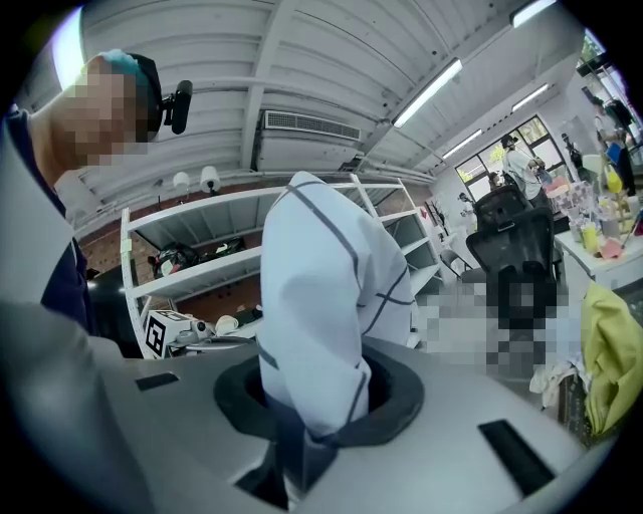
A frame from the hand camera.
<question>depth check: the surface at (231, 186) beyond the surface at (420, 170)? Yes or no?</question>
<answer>no</answer>
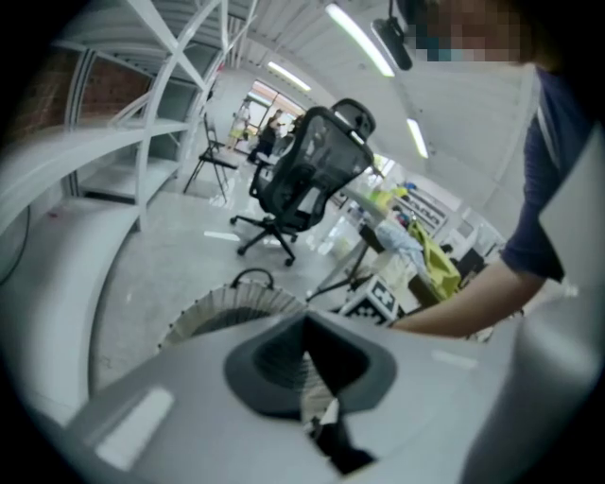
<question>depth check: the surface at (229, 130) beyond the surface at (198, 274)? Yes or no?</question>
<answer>yes</answer>
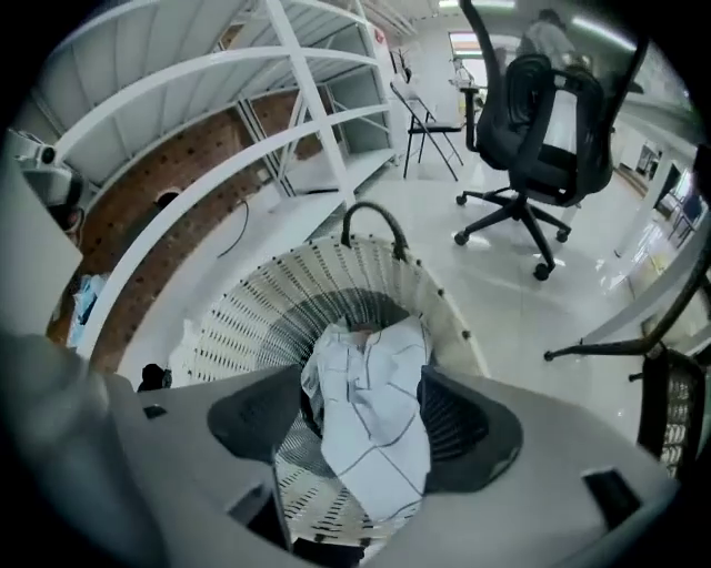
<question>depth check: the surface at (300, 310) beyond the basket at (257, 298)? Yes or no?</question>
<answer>yes</answer>
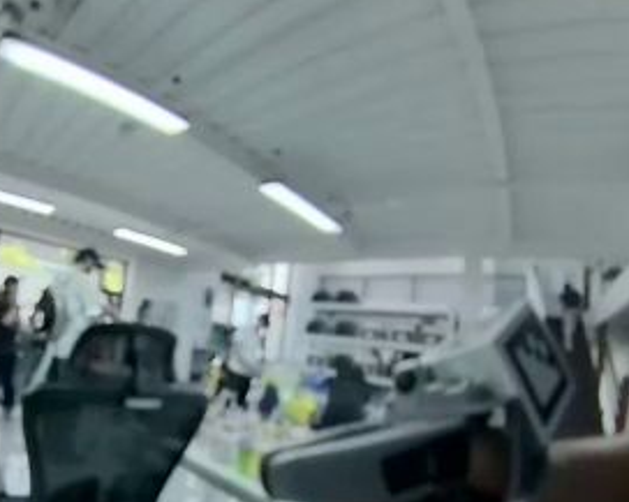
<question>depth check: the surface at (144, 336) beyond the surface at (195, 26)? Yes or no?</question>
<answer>no</answer>
